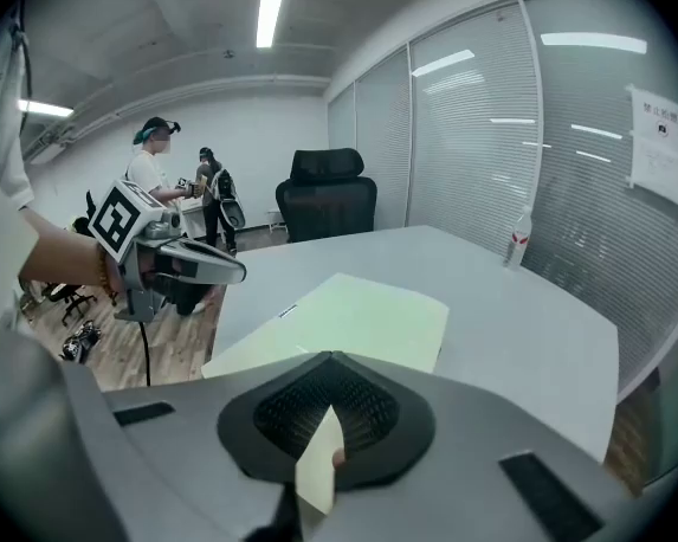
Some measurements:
1. What's the length of the vector from the spot at (320, 104) to the spot at (366, 150), in cm? Roughly is fine. Use a full sentence.
The vector from the spot at (320, 104) to the spot at (366, 150) has a length of 181 centimeters.
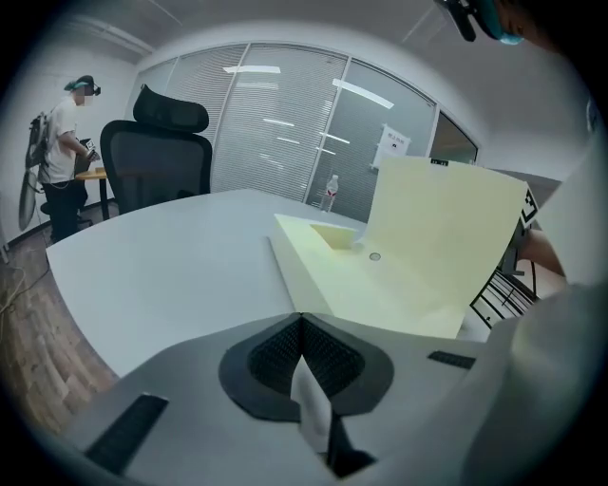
2. What's the length of the vector from the spot at (215, 133) to the spot at (197, 248), in cm? Roughly is fine. Use a full sentence.
The vector from the spot at (215, 133) to the spot at (197, 248) has a length of 160 centimeters.
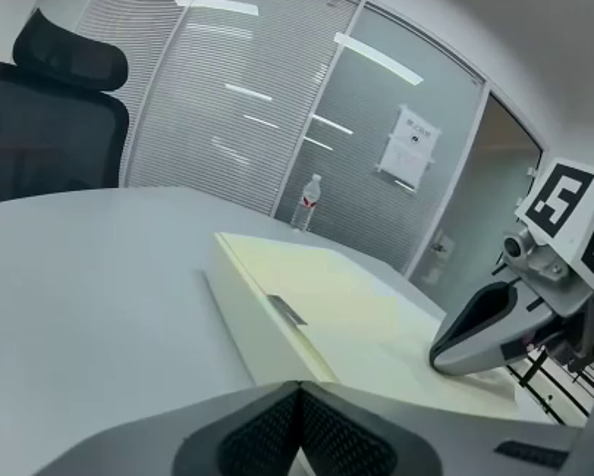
3. What's the length of the vector from the spot at (191, 381) to the spot at (387, 229), in cm? Roughly is fine. Use a full sentence.
The vector from the spot at (191, 381) to the spot at (387, 229) has a length of 152 centimeters.
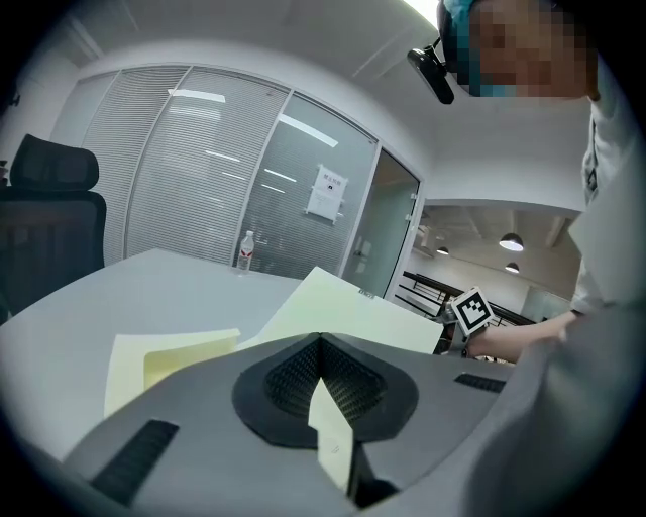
4. What's the length of the vector from the spot at (221, 197) to the spot at (350, 266), in cm? Roughly is fine. Use a full sentence.
The vector from the spot at (221, 197) to the spot at (350, 266) has a length of 186 centimeters.
